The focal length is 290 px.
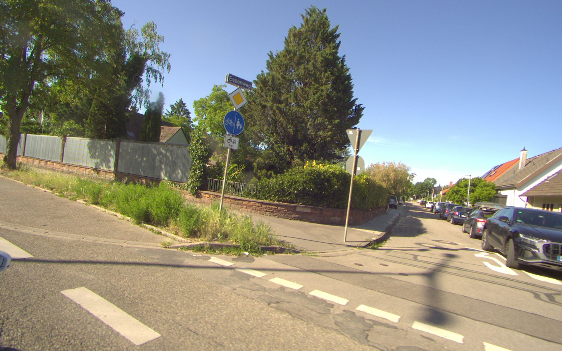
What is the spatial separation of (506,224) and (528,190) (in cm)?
2509

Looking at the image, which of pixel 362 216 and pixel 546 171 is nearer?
pixel 362 216

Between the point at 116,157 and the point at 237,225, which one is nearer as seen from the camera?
the point at 237,225

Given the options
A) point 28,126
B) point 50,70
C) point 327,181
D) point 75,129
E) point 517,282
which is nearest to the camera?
point 517,282

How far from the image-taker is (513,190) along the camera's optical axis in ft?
110

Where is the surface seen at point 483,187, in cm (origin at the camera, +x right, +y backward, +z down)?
(2630, -3783, 45)

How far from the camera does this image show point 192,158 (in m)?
11.5

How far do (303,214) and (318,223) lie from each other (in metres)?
0.71

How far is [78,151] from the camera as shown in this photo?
1706 cm

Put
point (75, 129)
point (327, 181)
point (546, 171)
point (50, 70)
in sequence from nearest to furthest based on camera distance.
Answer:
point (327, 181) < point (50, 70) < point (75, 129) < point (546, 171)

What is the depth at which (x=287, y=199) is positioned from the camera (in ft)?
34.3

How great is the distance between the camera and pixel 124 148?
1464cm

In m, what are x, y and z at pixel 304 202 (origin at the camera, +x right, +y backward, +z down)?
(0.85, -10.81, 0.70)

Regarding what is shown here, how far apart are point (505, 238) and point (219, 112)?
30846 millimetres

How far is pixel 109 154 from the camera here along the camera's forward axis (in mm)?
15379

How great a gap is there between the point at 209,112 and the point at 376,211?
24.8m

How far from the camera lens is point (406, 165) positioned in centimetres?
4108

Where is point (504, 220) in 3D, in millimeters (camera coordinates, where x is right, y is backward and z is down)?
(6793, -8844, 1088)

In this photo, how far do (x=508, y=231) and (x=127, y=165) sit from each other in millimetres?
15697

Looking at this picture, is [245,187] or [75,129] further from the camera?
[75,129]

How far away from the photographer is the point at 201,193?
37.5ft

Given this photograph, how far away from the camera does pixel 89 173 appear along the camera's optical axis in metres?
16.3

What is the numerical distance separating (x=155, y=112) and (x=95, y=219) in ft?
29.3
